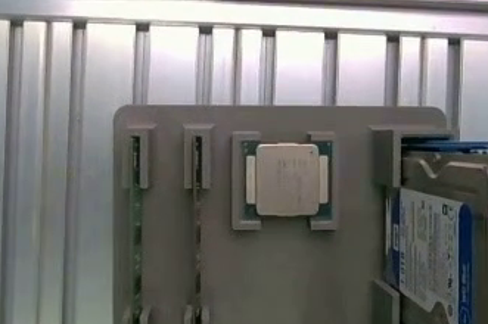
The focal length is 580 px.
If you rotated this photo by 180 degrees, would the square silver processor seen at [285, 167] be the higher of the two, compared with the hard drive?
no
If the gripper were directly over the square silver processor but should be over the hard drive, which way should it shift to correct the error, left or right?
right
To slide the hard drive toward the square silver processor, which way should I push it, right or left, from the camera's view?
left
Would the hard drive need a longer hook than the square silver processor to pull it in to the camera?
no
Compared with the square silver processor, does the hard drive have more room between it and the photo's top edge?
yes
